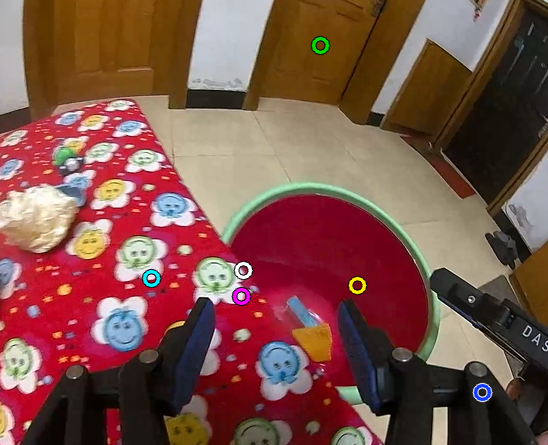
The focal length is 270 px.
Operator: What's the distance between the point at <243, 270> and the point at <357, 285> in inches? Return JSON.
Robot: {"answer_in": 9.9}
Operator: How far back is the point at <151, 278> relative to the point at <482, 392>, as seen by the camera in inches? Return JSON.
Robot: {"answer_in": 4.6}
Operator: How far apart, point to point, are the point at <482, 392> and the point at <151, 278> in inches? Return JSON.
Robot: {"answer_in": 7.3}
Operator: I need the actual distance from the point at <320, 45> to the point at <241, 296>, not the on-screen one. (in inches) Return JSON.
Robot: {"answer_in": 75.1}
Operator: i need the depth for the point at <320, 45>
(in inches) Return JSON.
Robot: {"answer_in": 61.2}
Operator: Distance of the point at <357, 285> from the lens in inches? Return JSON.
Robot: {"answer_in": 15.2}
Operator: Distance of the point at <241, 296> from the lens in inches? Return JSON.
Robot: {"answer_in": 6.9}
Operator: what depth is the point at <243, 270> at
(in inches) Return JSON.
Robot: {"answer_in": 7.6}
